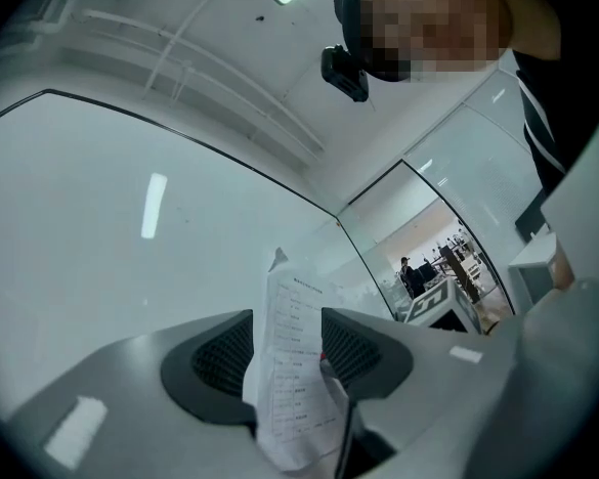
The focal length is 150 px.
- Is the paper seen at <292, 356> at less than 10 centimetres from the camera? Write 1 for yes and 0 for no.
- 0
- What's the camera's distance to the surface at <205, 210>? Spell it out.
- twenty-one centimetres
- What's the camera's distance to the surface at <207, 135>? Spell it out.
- one hundred four centimetres
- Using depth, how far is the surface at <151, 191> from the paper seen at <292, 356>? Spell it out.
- twenty-nine centimetres
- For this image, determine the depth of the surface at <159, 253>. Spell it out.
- thirteen centimetres
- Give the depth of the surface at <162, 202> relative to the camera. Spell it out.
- sixteen centimetres
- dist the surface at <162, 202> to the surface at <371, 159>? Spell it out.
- two hundred thirty-two centimetres
